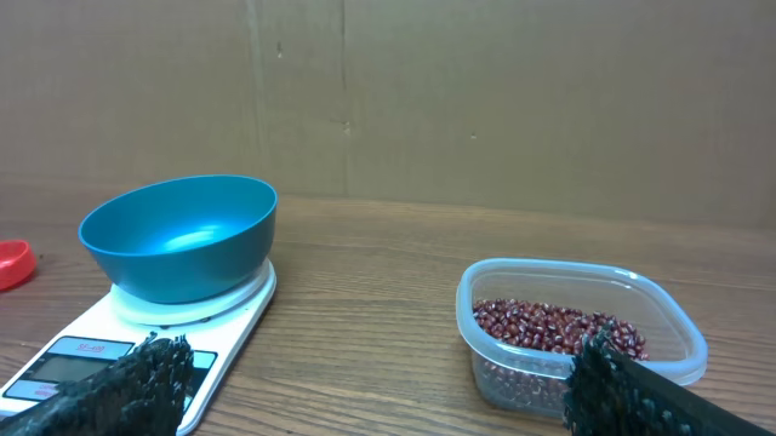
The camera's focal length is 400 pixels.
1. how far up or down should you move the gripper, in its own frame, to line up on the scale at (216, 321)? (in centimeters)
down by 15.3
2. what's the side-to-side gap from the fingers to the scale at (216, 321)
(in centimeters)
left by 14.7
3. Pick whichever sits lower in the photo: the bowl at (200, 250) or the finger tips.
The finger tips
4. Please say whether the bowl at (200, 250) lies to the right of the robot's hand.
Nope
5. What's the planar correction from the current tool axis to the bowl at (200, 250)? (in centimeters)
left by 14.4 / down by 7.9
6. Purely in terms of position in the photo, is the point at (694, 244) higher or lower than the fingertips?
Higher
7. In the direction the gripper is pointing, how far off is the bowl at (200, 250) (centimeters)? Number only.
19.3
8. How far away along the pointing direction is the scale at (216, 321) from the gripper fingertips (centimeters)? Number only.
19.8
